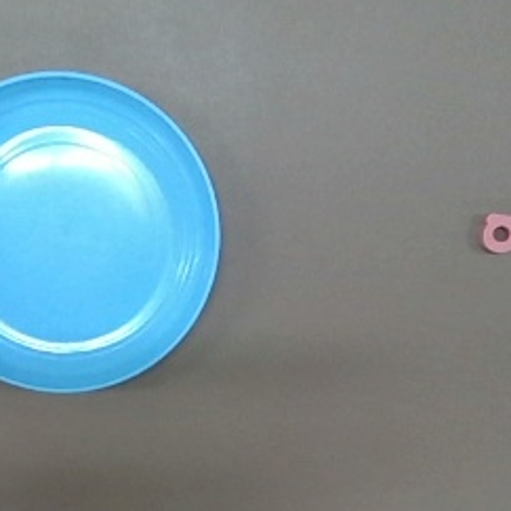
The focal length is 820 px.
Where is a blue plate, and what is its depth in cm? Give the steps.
Position in the image: (59, 236)
Edge pixels: (60, 72), (60, 392)
Size in pixels = 392 − 72 = 320 px
Actual size ≈ 19.6 cm
Distance = focal length × actual size / size in pixels = 820 × 19.6 / 320 = 50.2 cm
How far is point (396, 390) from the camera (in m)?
0.559
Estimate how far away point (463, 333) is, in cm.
55.2
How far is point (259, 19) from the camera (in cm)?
50.3
